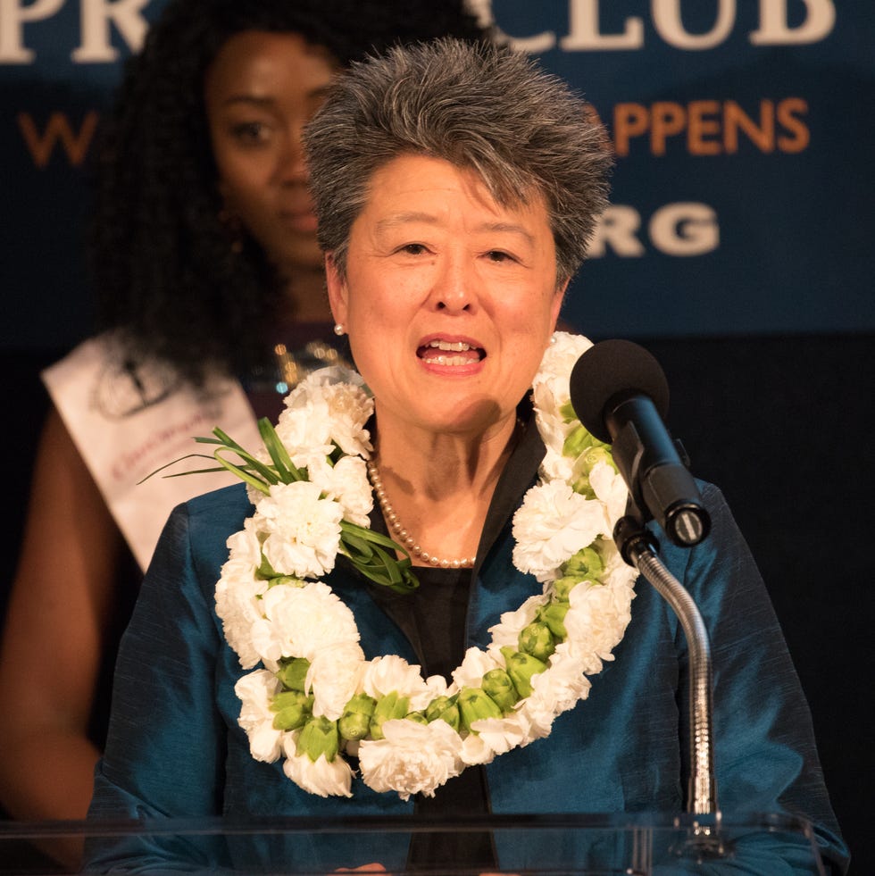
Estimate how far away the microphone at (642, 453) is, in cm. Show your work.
Edge pixels: (613, 339), (679, 547)
True size across the line of sight ≈ 14.5 cm
Size in pixels = √((679 − 613)² + (547 − 339)²) = 218 px
Focal length ≈ 8320 px
Depth = focal length × true size / size in pixels = 8320 × 14.5 / 218 = 553.4 cm
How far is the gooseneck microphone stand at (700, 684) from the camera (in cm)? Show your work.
Edge pixels: (631, 512), (716, 856)
True size across the line of sight ≈ 23.6 cm
Size in pixels = √((716 − 631)² + (856 − 512)²) = 354 px
Depth = focal length × true size / size in pixels = 8320 × 23.6 / 354 = 554.7 cm
